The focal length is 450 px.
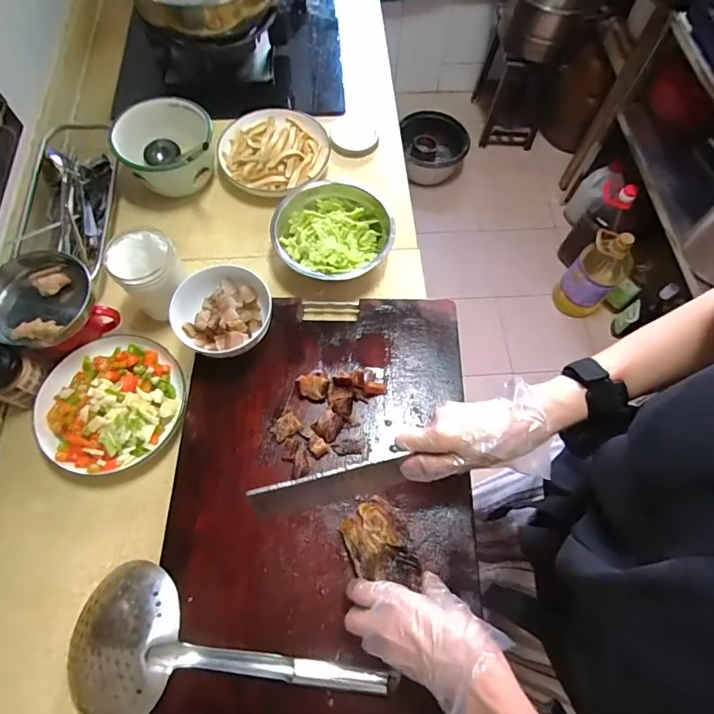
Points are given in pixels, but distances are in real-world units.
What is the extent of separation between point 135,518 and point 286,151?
56.2cm

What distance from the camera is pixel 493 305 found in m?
1.553

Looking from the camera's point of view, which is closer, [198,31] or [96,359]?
[96,359]

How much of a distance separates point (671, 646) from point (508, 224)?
162.0 cm

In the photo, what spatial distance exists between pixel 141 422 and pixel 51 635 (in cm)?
23.9

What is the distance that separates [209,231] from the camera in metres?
0.694

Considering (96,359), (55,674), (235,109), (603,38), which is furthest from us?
(603,38)

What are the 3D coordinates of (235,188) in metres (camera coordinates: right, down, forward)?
(-0.192, -0.268, 0.709)

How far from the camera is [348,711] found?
1.416ft

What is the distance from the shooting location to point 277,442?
53.9 centimetres

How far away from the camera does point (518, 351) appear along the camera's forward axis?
4.840ft

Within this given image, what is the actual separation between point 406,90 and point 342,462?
1.803m

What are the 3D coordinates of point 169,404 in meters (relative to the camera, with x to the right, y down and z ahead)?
(-0.239, 0.060, 0.570)

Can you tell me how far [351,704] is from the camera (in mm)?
433

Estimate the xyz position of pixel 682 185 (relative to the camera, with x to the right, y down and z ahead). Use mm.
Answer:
(837, -441, 1149)

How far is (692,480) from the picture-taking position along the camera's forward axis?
0.811 ft

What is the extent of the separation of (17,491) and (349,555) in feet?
1.365

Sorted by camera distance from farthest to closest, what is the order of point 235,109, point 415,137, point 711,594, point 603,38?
point 415,137
point 603,38
point 235,109
point 711,594

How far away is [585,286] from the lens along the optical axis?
1393 mm

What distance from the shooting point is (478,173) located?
1755 mm

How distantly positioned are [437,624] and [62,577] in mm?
423

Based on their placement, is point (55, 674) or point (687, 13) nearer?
point (55, 674)
